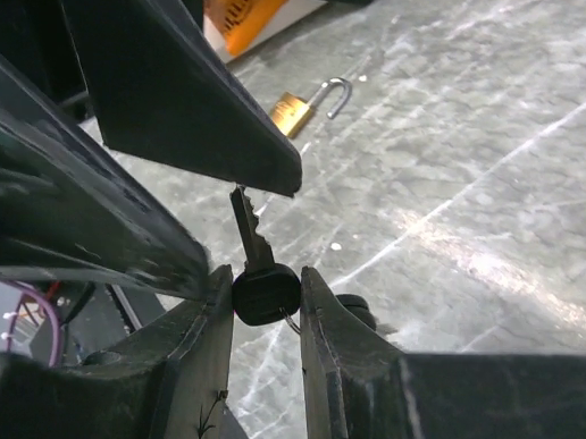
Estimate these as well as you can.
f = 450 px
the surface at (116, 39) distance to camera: 0.123m
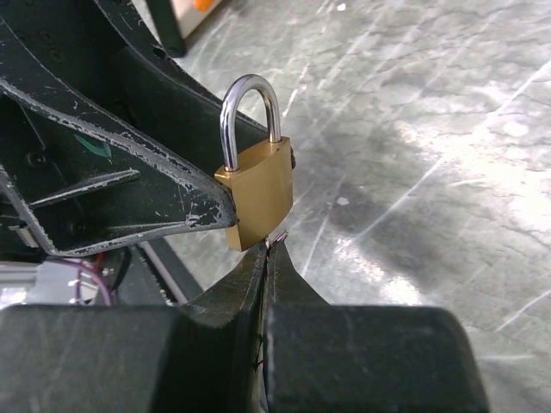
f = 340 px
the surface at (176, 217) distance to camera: 0.118m
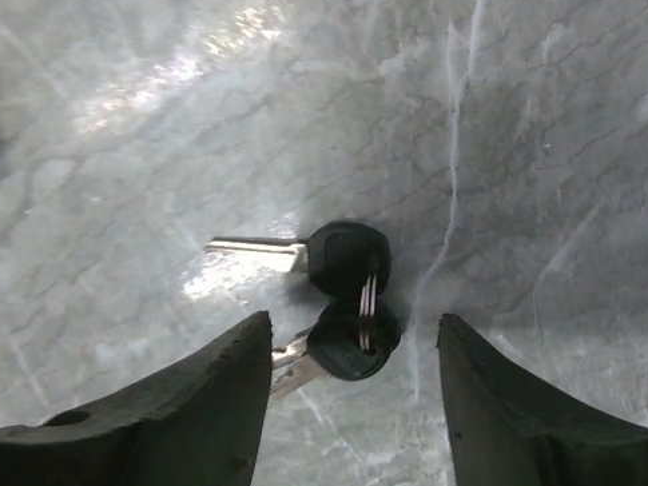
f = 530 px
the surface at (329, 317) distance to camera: 0.153m
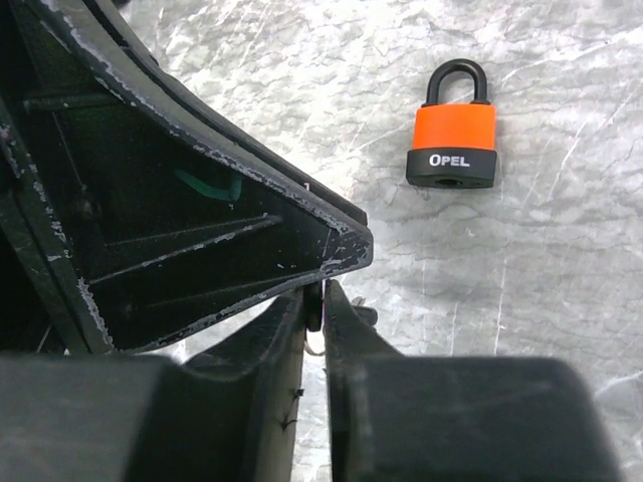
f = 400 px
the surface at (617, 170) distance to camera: 0.199m
